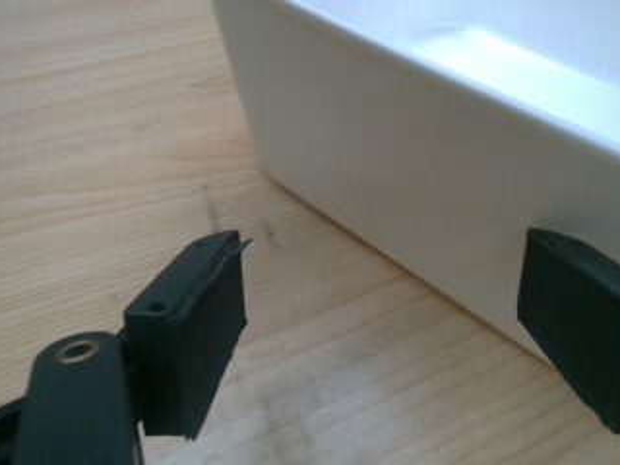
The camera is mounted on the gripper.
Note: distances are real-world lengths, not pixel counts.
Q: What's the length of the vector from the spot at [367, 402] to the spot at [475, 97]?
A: 0.099 m or so.
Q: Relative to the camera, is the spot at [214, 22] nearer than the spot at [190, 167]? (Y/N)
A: N
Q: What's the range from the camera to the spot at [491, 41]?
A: It's roughly 0.251 m from the lens.
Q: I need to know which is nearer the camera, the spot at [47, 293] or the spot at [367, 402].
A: Going with the spot at [367, 402].
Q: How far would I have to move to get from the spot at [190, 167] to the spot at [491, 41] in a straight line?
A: 0.195 m or so.
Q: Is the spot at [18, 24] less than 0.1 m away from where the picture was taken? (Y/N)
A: N
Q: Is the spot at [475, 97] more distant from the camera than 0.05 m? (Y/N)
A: Y
